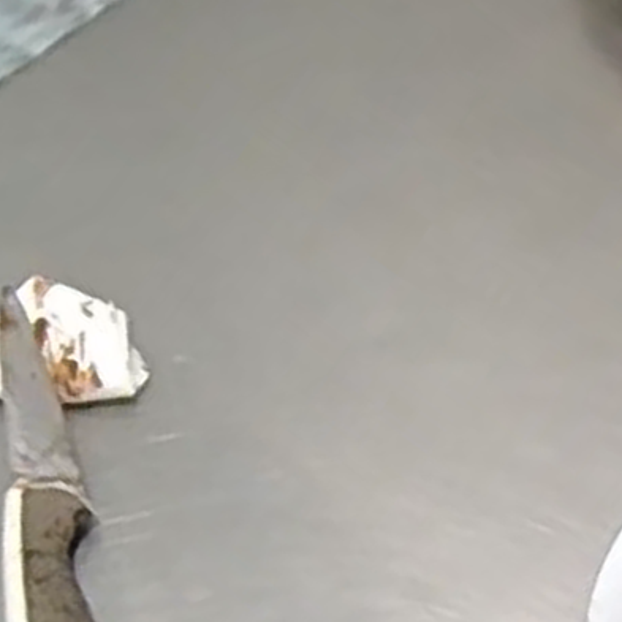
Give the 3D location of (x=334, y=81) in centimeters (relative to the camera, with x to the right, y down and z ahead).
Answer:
(1.0, -9.4, 50.7)

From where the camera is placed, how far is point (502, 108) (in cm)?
50.7

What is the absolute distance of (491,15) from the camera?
55.7cm

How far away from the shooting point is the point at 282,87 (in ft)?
1.668

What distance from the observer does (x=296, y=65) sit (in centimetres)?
51.5

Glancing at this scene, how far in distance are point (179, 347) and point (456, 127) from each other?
14.6 cm

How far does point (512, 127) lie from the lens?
0.501 metres

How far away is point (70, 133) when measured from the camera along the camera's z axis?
50.0 centimetres

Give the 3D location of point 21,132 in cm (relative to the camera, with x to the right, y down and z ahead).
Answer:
(-11.5, -7.2, 50.2)

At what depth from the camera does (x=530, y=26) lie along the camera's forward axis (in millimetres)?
561

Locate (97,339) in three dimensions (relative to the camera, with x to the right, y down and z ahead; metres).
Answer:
(-0.072, 0.009, 0.429)

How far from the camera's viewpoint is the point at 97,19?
544mm

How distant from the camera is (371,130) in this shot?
19.36 inches
